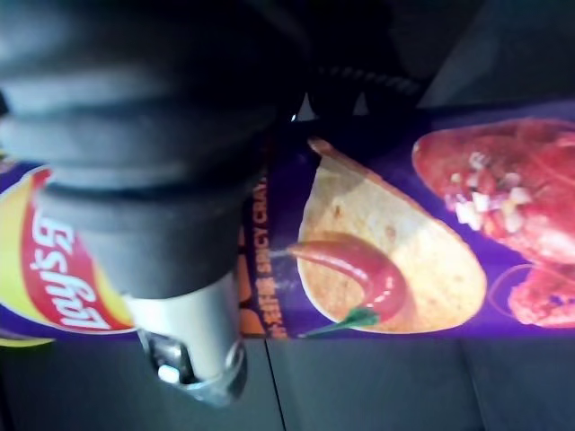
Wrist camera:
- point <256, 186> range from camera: 6.7 centimetres
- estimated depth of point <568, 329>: 7.4 centimetres
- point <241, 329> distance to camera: 8.2 centimetres
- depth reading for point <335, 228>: 7.2 centimetres
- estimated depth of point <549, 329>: 7.5 centimetres
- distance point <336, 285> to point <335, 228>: 1.6 centimetres
